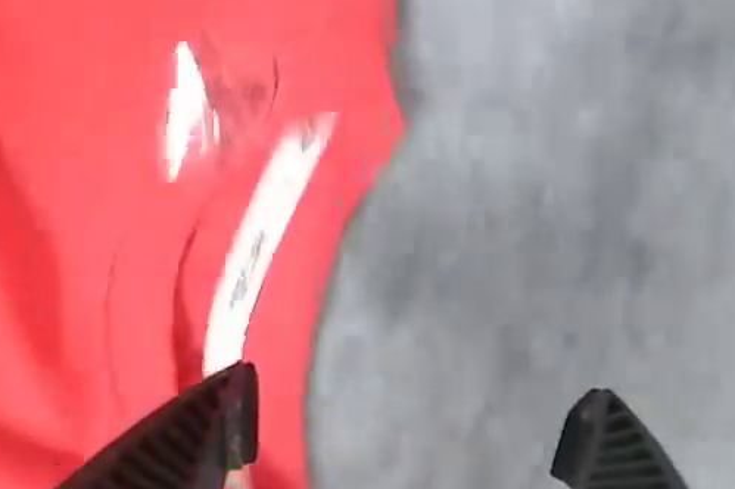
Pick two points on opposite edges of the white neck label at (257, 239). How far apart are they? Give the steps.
True size ≈ 1.2 cm
Endpoints: (238, 231), (277, 247)
Apparent size = √((277 − 238)² + (247 − 231)²) = 42 px
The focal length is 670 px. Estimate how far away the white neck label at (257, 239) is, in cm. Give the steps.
Depth = focal length × true size / apparent size = 670 × 1.2 / 42 = 19.1 cm
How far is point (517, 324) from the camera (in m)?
0.200
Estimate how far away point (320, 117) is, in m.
0.181
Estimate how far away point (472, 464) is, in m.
0.208
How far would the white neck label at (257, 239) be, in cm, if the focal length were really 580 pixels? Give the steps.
Depth = focal length × true size / apparent size = 580 × 1.2 / 42 = 16.6 cm
